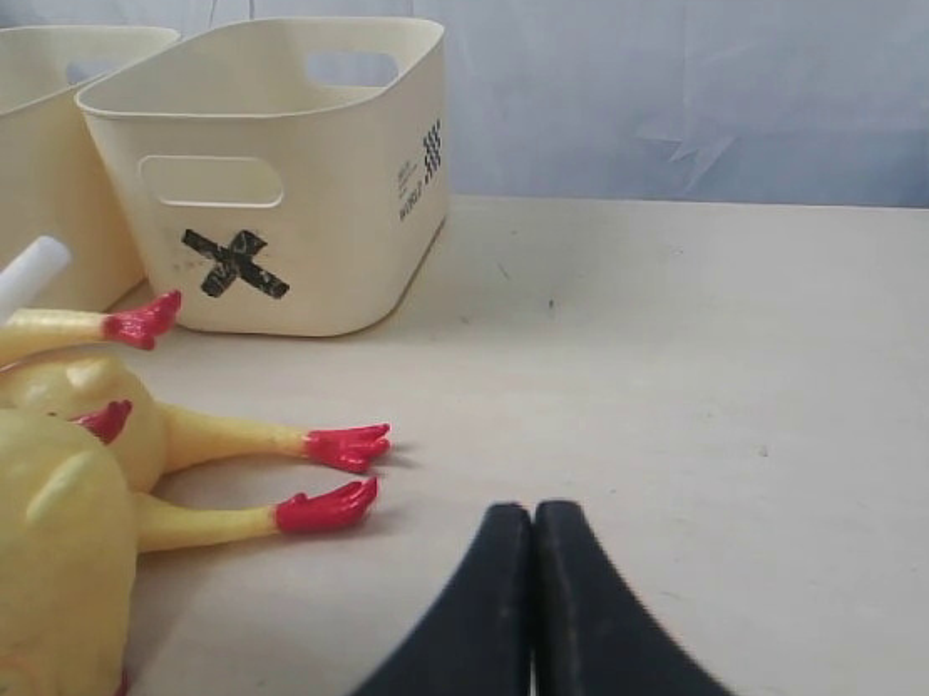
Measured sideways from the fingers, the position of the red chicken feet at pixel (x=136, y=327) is 0.15 m to the left.
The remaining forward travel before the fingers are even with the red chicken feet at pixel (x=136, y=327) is 0.21 m.
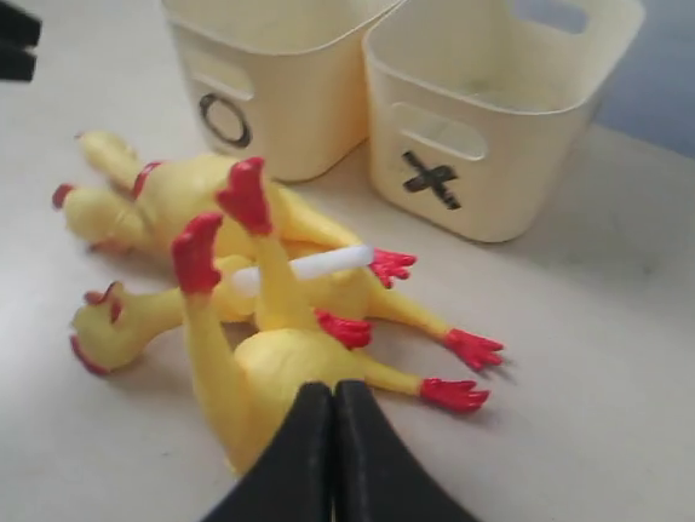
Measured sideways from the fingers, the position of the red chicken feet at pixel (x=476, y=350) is 0.11 m to the right.
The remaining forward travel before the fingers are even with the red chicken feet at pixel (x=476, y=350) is 0.28 m.
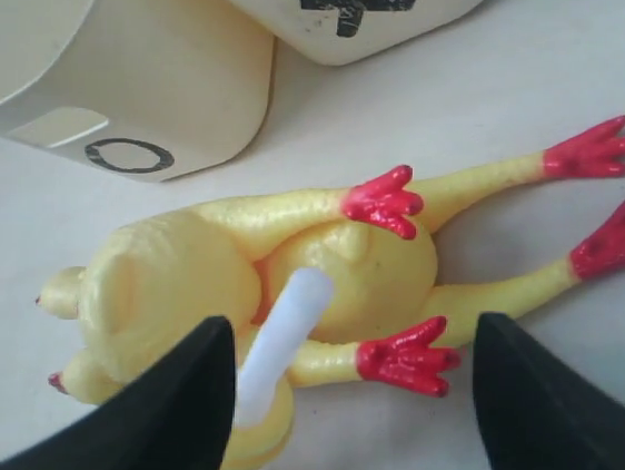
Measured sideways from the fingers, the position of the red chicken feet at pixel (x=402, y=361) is 0.02 m to the right.
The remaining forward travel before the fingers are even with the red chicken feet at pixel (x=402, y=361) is 0.06 m.
